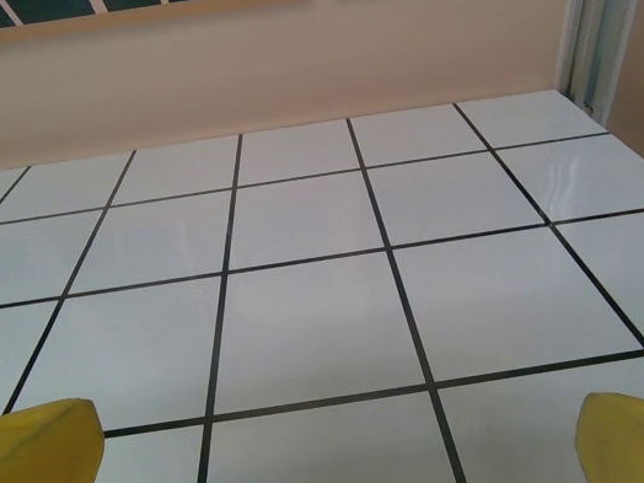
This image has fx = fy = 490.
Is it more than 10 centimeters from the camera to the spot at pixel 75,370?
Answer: yes
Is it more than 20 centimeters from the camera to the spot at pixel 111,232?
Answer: yes
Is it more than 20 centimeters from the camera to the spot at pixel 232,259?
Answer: yes
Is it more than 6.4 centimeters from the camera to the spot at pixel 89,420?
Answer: yes
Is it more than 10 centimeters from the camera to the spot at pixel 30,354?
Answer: yes
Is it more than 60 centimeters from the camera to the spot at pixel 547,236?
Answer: no
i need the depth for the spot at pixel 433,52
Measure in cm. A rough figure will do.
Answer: 46
